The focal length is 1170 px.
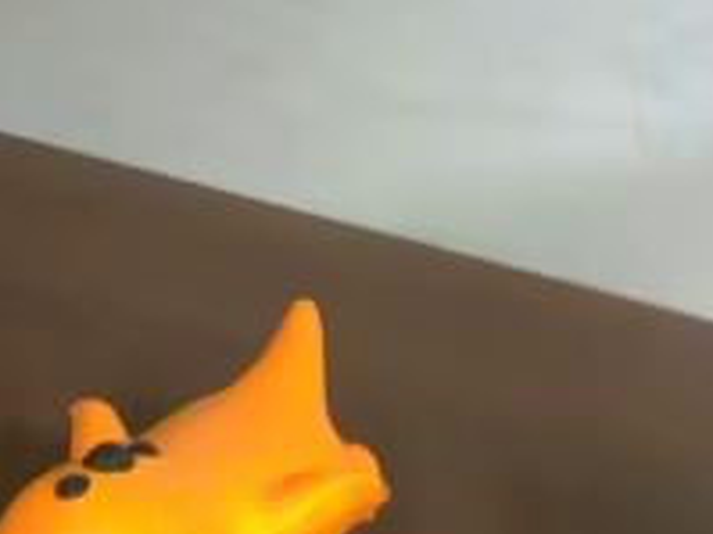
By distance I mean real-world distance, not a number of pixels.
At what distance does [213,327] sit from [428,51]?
194 mm

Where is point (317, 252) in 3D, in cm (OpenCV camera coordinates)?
(-2.2, -0.7, 59.4)

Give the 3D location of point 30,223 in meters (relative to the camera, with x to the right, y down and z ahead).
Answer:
(-0.155, -0.021, 0.537)

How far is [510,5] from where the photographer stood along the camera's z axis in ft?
1.946

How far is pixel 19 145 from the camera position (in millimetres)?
614

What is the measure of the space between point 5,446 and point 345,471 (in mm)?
127

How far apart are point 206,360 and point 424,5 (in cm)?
22.6

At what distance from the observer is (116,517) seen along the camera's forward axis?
0.274m

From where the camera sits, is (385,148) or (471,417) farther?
(385,148)

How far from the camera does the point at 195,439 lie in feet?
1.060

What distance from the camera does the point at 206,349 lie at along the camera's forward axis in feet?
1.580

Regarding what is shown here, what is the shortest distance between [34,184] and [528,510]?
0.295 meters

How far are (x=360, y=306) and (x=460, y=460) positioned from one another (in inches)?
4.55

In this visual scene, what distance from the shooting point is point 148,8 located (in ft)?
1.966

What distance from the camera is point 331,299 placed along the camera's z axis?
553mm

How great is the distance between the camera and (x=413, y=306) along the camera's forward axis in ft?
1.867

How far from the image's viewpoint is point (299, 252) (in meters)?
0.587

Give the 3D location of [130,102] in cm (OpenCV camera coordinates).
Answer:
(-12.2, -8.8, 61.9)

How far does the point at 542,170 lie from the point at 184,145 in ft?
0.614
